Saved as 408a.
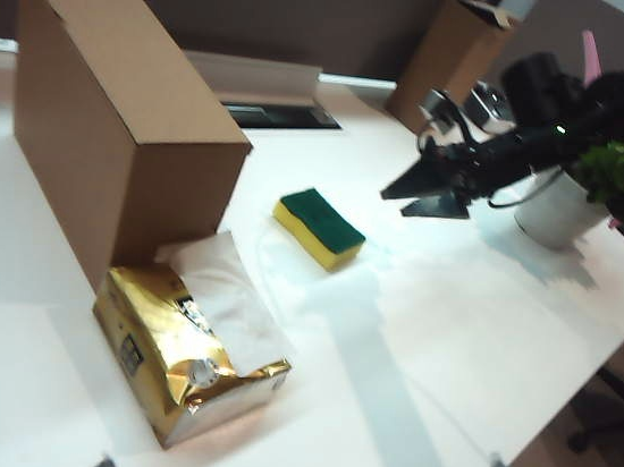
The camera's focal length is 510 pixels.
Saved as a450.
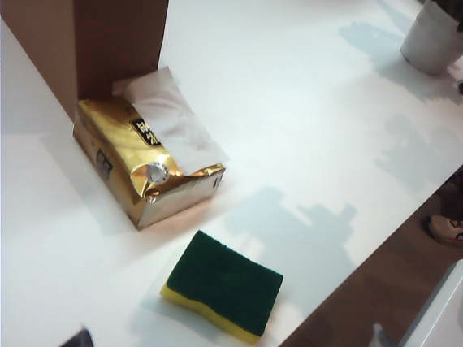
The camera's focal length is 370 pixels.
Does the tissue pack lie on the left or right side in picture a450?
left

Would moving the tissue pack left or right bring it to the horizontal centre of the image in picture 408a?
right

